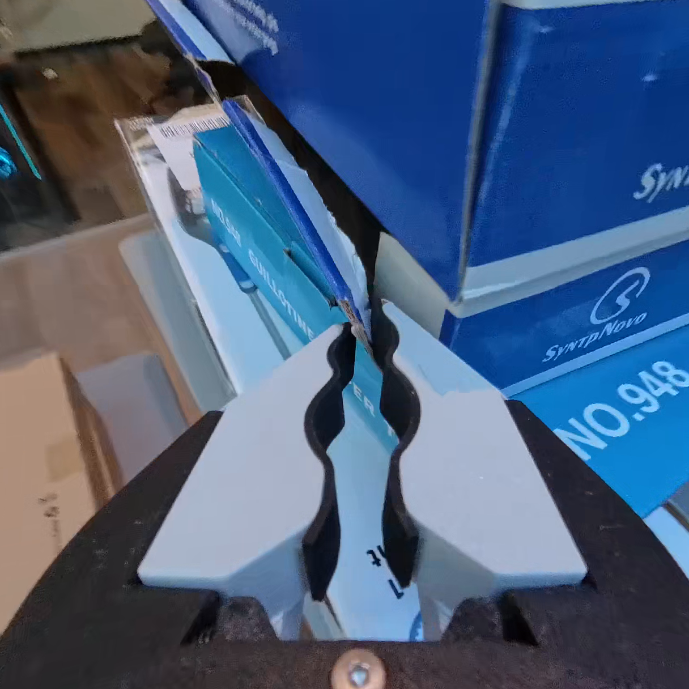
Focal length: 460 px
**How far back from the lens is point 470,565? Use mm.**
63 millimeters

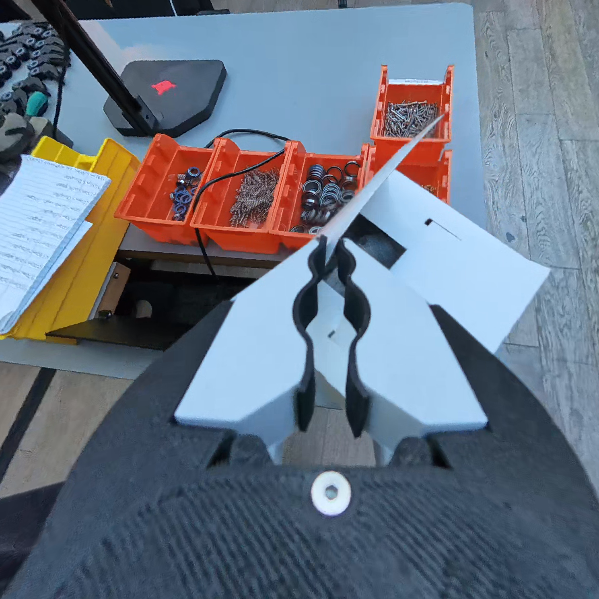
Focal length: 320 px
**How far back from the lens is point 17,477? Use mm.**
1253 millimeters

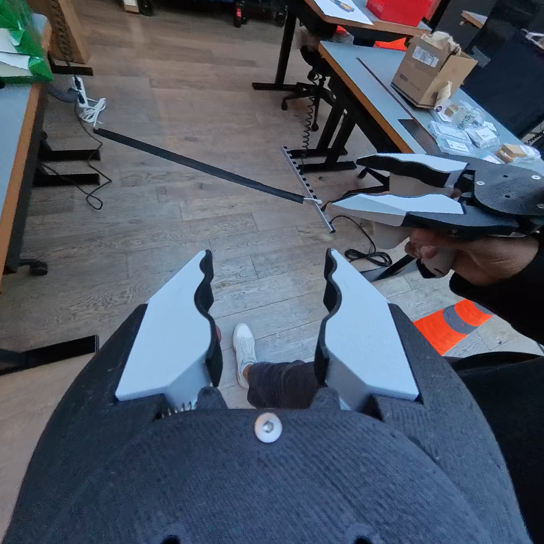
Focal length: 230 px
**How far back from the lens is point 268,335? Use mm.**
1197 millimeters

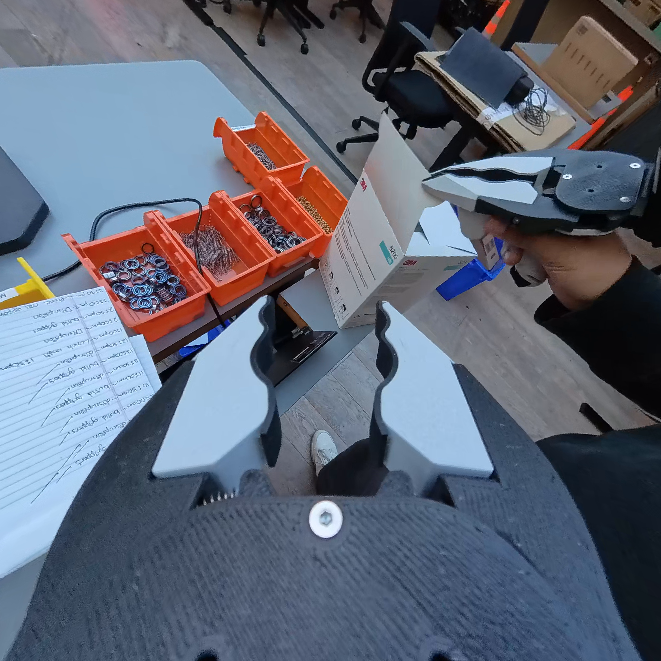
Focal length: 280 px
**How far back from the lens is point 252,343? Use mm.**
100 millimeters

